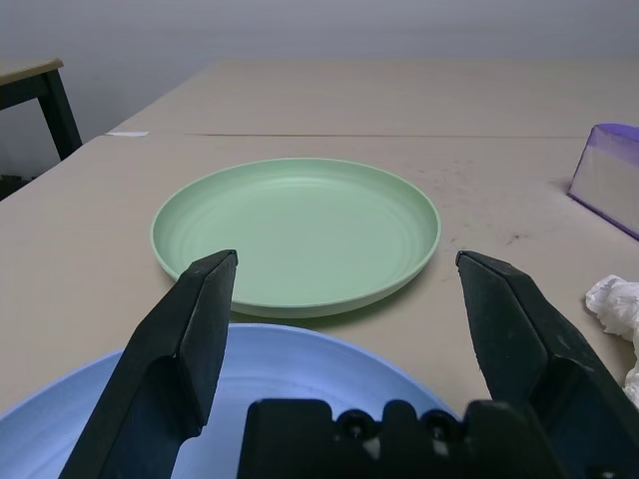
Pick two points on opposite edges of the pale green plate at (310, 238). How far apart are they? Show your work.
Actual span ≈ 17.7 cm
Opposite edges: (152, 238), (438, 238)
Apparent span = 438 − 152 = 286 px
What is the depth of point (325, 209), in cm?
31.2
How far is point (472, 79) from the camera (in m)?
0.774
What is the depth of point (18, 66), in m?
0.935
